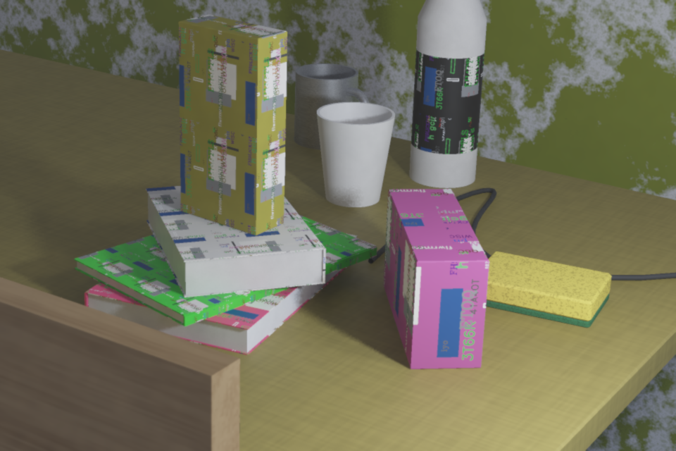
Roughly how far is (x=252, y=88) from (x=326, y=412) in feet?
0.94

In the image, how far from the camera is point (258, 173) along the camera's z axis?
1.18m

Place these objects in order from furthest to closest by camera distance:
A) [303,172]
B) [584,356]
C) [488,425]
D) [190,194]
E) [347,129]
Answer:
[303,172]
[347,129]
[190,194]
[584,356]
[488,425]

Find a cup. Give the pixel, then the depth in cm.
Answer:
[354,151], 142.8 cm

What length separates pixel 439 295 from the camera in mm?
1092

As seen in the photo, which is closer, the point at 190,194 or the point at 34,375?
the point at 34,375

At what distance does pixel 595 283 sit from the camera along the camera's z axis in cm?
122.7

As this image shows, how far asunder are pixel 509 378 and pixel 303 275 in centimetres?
20.3

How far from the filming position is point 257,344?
1.15 m

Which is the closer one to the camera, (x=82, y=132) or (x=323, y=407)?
(x=323, y=407)

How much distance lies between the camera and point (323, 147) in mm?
1449

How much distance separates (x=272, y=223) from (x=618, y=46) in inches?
32.15

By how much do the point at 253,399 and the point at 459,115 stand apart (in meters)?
0.55

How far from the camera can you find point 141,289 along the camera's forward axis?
3.810ft

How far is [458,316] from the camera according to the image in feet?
3.61

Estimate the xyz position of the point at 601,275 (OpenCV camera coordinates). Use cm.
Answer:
(24.3, 4.6, 124.4)

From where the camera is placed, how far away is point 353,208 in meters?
1.46

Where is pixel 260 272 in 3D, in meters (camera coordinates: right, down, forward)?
(-0.066, 0.040, 1.166)
